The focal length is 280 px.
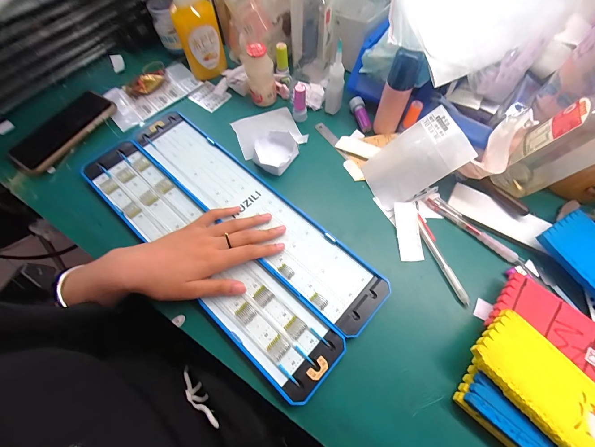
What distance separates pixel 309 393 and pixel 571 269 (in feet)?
1.123

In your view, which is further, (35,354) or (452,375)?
(452,375)

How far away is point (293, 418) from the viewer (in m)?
0.297

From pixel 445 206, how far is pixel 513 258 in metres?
0.104

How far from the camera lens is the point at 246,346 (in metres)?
0.323

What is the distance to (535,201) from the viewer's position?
40.6 cm

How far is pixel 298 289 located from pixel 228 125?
0.305 meters

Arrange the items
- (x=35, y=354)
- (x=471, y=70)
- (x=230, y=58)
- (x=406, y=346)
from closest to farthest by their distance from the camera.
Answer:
(x=35, y=354), (x=406, y=346), (x=471, y=70), (x=230, y=58)

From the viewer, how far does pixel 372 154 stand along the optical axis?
430 mm

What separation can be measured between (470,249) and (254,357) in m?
0.318

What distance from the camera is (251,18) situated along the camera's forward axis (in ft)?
1.525

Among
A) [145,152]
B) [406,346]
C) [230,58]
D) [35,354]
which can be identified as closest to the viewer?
[35,354]

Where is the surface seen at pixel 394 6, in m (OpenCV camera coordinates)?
(0.114, -0.254, 0.329)

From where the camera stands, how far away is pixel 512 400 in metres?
0.271

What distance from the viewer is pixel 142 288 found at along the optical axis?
312mm

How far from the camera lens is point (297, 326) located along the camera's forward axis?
331 millimetres

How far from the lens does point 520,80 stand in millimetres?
400

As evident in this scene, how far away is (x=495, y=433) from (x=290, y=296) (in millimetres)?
246

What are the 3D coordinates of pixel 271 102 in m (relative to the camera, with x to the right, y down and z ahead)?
(-0.045, -0.214, 0.496)

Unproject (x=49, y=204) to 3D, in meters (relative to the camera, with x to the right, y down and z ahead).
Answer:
(-0.358, -0.028, 0.406)

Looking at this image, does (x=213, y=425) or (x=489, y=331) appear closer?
(x=489, y=331)

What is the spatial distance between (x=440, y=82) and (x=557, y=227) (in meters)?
0.236

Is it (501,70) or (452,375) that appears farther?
(501,70)
